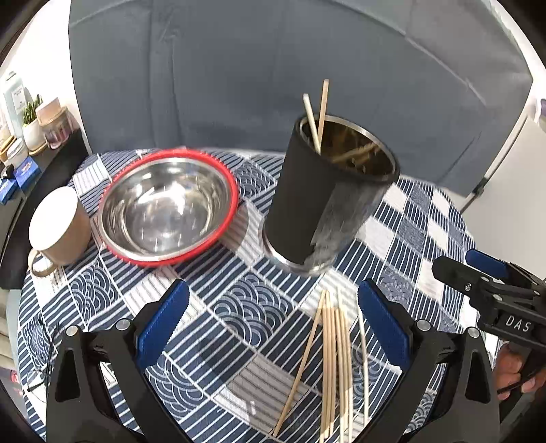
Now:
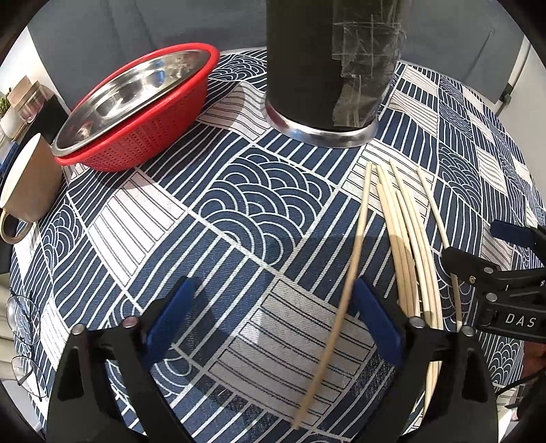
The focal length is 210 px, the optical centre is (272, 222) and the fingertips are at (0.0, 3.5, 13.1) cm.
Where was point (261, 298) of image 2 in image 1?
[247, 363]
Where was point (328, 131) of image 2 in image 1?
[300, 265]
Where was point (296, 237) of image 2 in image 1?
[269, 333]
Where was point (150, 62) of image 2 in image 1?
[181, 160]
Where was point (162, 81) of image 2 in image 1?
[189, 185]
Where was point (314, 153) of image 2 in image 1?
[288, 280]
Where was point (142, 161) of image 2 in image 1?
[173, 262]
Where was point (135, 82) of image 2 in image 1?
[166, 174]
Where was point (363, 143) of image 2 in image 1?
[322, 272]
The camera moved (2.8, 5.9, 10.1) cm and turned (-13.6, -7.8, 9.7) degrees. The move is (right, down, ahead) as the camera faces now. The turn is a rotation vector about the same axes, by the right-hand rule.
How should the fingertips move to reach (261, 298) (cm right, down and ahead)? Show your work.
Match in image 1: (247, 363)
Lens distortion: noticeable, but triangulation still works here
With the camera's turn undone = (247, 363) rotated by (13.6, 7.8, -9.7) degrees = (294, 299)
Disparity in x = 294 - 261 = 33 px
Pixels from centre = 294 - 272 = 22 px
Depth = (focal length × move right - pixels from centre × move ahead) / disparity = (210 × 2.8 - 22 × 10.1) / 33 = (588 - 222.2) / 33 = 365.8 / 33 = 11.1 cm
Right of the camera ≈ -0.6 cm
Down from the camera ≈ 4.2 cm
From the fingertips = (right, down, depth) - fingertips = (-0.6, 4.2, 11.1) - (0.0, 3.5, 13.1) = (-0.6, 0.7, -2.0) cm
Would closing now pinch that exact spot? yes
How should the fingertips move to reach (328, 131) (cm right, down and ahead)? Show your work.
Match in image 1: (300, 265)
Lens distortion: too large to triangulate
Estimated depth ≈ 15.3 cm
Right of the camera ≈ 4.5 cm
Down from the camera ≈ -7.3 cm
From the fingertips = (right, down, depth) - fingertips = (4.5, -7.3, 15.3) - (0.0, 3.5, 13.1) = (4.5, -10.8, 2.2) cm
Would closing now pinch that exact spot? no
